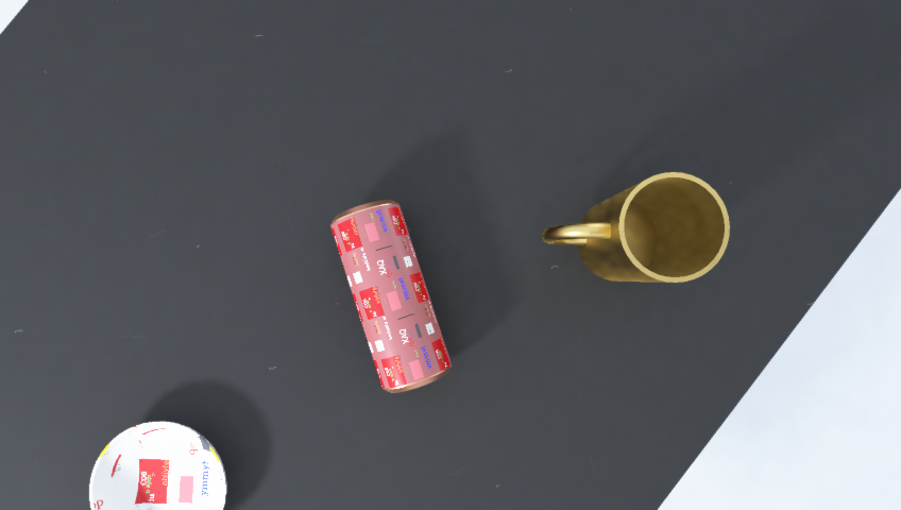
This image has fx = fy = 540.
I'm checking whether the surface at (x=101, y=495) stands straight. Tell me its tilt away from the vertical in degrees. 28 deg
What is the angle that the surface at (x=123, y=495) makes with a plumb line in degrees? 49 deg
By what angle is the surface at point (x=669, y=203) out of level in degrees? 90 deg
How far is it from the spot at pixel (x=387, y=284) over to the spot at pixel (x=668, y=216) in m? 0.209 m
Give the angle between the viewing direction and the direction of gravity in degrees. 2 deg
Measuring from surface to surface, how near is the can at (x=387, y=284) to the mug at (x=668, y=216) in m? 0.092 m
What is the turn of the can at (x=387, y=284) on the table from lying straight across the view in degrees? 72 deg
